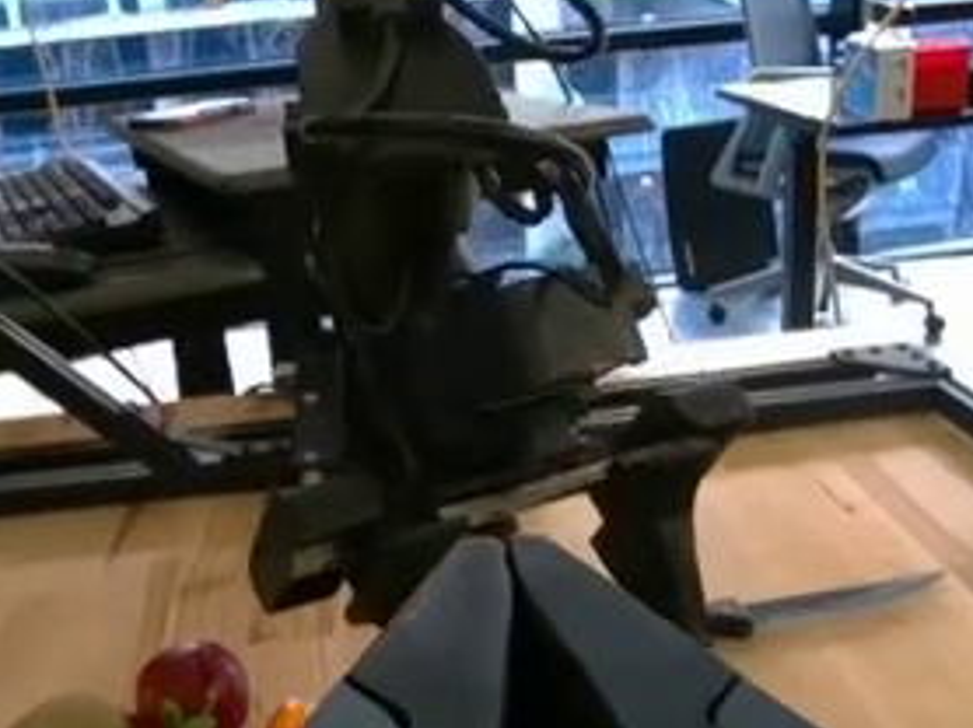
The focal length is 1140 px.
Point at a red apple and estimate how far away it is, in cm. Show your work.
Pixel: (190, 698)
Endpoints: (138, 694), (250, 694)
Size in the image = 250 - 138 = 112 px
Physical size ≈ 4.6 cm
Depth = focal length · physical size / size in the image = 1140 · 4.6 / 112 = 46.8 cm
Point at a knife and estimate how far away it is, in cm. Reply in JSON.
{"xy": [733, 621], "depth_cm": 52.8}
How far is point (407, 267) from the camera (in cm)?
37.9
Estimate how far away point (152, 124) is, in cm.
129.6
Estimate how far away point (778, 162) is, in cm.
295.1
